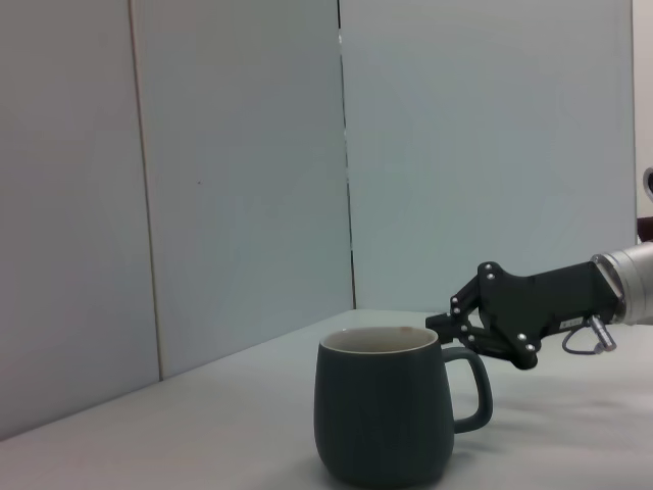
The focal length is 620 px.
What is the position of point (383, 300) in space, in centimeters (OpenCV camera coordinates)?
(9.7, 8.1, 94.5)

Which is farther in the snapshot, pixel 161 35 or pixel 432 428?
pixel 161 35

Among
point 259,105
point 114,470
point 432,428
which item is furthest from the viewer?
point 259,105

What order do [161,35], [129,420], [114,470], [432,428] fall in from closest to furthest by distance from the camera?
[432,428] → [114,470] → [129,420] → [161,35]

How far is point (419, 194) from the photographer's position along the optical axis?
0.89 m

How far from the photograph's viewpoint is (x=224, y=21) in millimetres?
724

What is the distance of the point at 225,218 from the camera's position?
729mm

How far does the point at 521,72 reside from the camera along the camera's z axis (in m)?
0.79

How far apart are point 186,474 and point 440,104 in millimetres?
608

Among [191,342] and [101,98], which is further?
[191,342]

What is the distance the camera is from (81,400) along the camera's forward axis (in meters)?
0.58

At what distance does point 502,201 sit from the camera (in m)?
0.83

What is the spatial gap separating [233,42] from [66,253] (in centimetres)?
32.6

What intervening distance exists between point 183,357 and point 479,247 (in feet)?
1.39

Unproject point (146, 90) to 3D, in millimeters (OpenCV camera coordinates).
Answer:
(-175, -159, 631)

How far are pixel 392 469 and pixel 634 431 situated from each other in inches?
7.69

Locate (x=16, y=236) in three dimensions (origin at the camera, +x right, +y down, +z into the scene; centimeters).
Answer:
(-25.4, -1.0, 52.6)

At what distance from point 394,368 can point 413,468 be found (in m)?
0.06

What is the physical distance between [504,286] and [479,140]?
407 millimetres

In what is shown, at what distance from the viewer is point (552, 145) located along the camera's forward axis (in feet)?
2.58

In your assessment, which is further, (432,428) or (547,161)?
(547,161)

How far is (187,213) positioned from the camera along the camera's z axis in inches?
26.72

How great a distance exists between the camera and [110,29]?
1.958 feet
